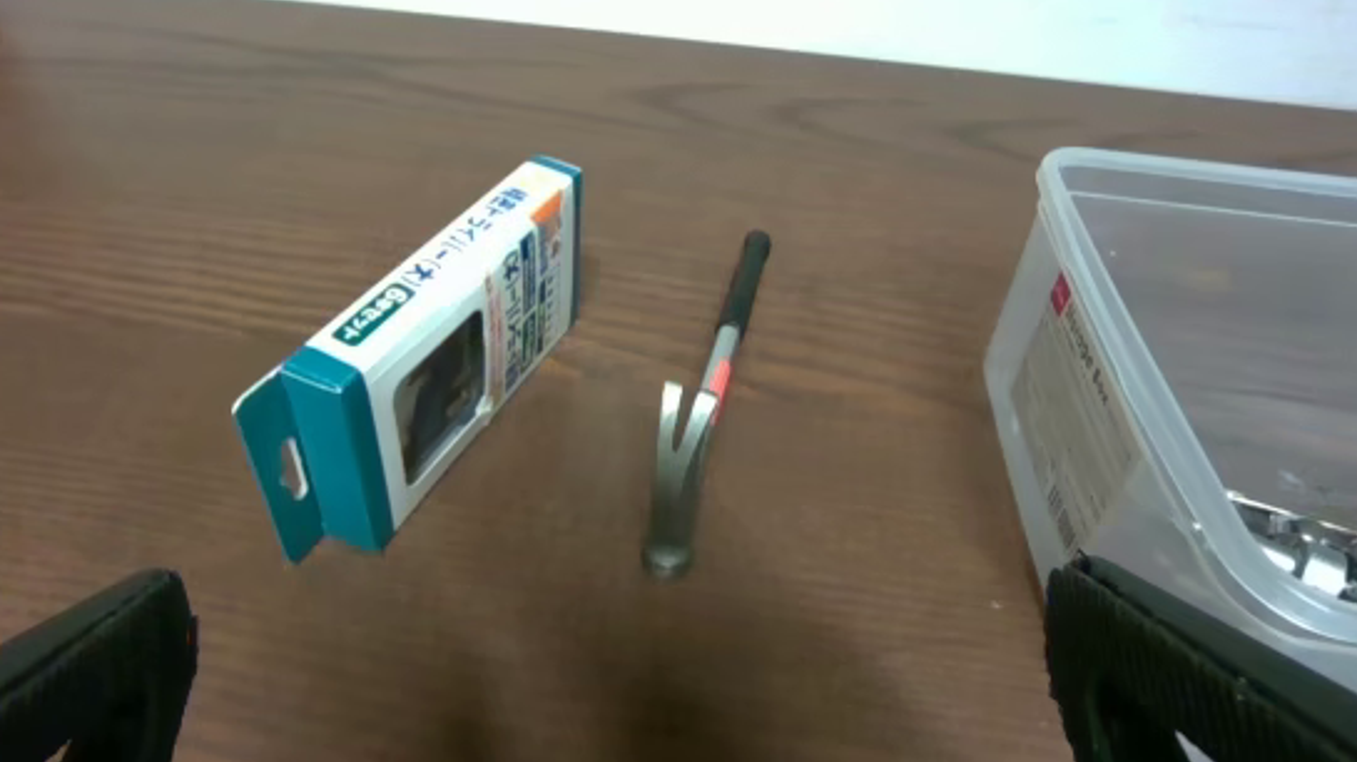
(1) Work out how long the box at pixel 359,419 is. Answer in centimetres.
Solution: 14.3 centimetres end to end.
(2) How far off is the container at pixel 1213,362 from whoever took this picture? Answer in centimetres.
Solution: Its depth is about 33.3 centimetres.
(3) distance camera the box at pixel 359,419
Answer in centimetres.
Solution: About 22.4 centimetres from the camera.
